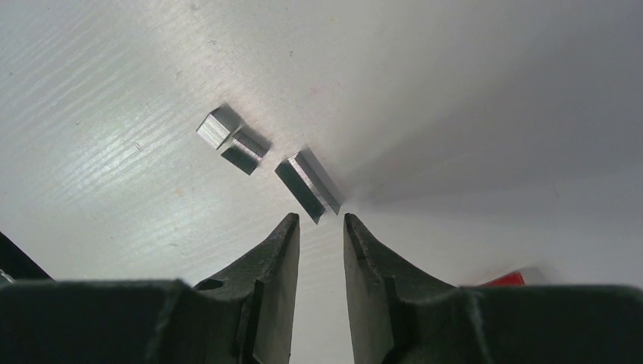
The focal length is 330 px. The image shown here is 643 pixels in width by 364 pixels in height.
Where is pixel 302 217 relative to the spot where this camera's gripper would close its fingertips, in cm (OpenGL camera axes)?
(-1.0, -0.1, -1.8)

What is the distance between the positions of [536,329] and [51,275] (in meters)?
0.317

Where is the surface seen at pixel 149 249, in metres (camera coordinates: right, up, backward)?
(-0.111, -0.042, -0.206)

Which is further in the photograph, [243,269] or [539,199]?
[539,199]

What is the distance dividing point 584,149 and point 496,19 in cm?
6.1

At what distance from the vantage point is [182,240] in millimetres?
196

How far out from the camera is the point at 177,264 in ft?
0.680

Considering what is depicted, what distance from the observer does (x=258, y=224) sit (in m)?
0.177

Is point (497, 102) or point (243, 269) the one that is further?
point (497, 102)

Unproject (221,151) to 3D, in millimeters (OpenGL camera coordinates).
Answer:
(-50, 15, -158)

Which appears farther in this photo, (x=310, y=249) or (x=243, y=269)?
(x=310, y=249)

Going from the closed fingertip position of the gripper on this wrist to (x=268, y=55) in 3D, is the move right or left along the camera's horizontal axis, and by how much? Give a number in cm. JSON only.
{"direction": "left", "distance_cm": 2.1}

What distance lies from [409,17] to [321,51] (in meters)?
0.034

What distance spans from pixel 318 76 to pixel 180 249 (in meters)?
0.139

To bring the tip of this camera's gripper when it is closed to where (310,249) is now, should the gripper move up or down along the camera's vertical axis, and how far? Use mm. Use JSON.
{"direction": "down", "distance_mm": 20}

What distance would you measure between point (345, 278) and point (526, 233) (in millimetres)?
93

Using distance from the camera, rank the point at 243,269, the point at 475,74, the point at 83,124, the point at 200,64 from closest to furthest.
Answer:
the point at 243,269
the point at 475,74
the point at 200,64
the point at 83,124

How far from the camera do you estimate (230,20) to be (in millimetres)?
127

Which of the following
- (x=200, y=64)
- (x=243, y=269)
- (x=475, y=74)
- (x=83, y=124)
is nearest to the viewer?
(x=243, y=269)

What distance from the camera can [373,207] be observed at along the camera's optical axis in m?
0.156

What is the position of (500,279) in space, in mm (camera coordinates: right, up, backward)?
(87, -48, -161)

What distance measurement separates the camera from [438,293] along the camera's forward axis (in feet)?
0.211

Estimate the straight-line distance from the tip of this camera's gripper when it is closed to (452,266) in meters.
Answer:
0.072

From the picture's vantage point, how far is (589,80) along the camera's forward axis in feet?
0.367

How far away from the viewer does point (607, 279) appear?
0.149 meters

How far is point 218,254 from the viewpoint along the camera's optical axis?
0.194 m

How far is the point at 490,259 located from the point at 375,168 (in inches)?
2.87
